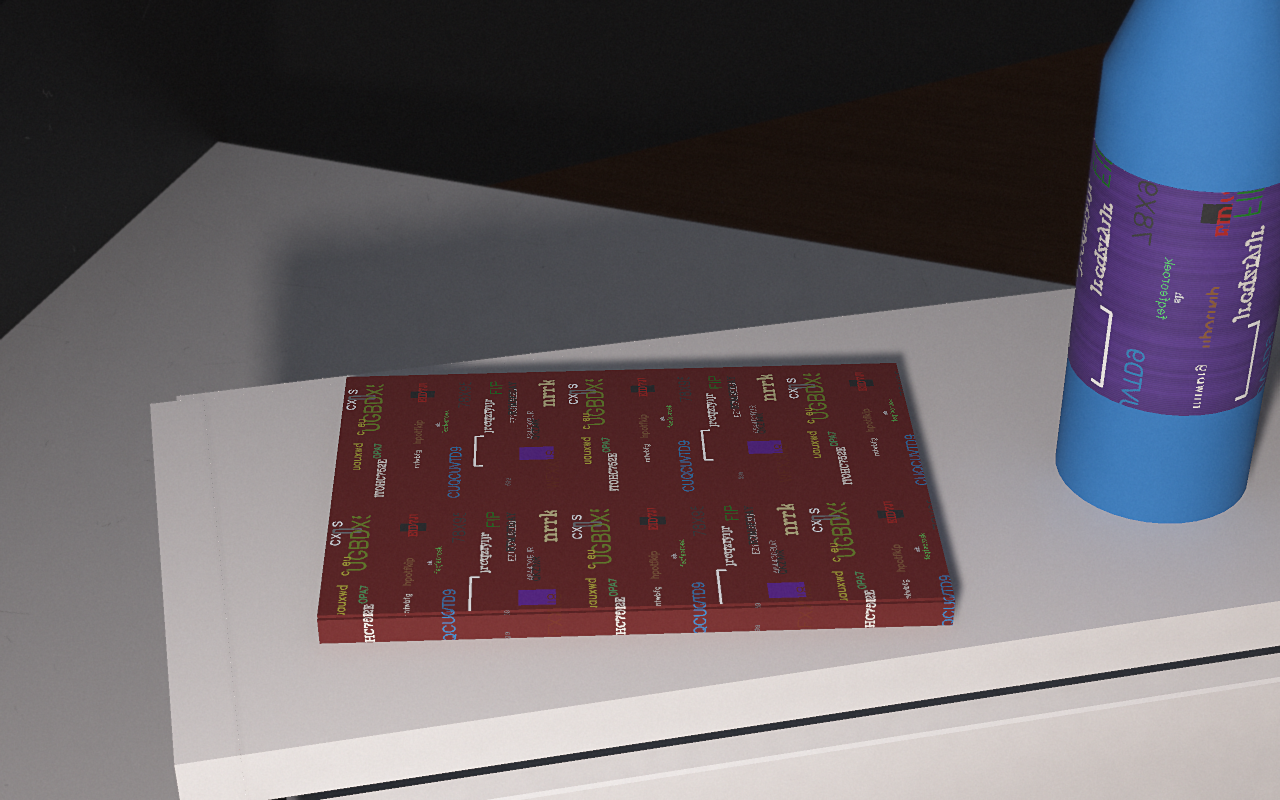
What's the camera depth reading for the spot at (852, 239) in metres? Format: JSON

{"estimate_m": 2.73}

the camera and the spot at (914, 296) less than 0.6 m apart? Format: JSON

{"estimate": false}

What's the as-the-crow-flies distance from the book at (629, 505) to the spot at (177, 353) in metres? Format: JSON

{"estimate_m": 0.69}

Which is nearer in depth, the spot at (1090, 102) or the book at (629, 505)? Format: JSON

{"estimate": "book at (629, 505)"}

